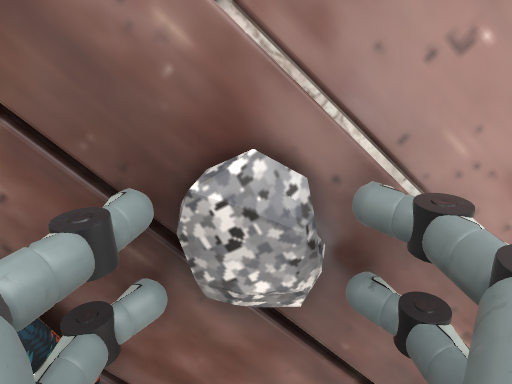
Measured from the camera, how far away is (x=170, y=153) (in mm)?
132

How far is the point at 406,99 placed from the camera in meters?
0.13

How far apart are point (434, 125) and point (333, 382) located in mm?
128

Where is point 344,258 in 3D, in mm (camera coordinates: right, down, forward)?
(37, 28, 149)

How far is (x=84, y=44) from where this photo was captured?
0.12m

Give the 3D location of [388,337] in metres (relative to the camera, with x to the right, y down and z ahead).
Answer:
(0.061, 0.067, 0.164)

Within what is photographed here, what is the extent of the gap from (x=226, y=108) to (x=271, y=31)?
29 millimetres

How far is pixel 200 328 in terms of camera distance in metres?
0.16

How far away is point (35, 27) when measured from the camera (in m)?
0.12

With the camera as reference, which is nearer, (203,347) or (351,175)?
(351,175)

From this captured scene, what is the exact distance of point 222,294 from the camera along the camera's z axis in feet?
0.45

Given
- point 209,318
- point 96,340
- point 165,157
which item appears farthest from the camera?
point 209,318

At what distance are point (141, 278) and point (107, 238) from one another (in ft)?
0.19

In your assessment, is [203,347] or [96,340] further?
[203,347]

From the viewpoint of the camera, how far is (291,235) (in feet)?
0.40

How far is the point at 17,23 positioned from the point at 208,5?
62 mm

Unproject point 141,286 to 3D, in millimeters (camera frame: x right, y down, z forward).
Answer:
(-42, 35, 131)

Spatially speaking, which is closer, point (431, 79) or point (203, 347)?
point (431, 79)

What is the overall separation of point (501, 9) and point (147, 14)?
11.5 centimetres

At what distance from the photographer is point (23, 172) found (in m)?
0.13

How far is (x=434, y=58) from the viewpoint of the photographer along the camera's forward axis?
0.397ft

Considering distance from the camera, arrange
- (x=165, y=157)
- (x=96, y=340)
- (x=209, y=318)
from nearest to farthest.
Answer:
(x=96, y=340)
(x=165, y=157)
(x=209, y=318)
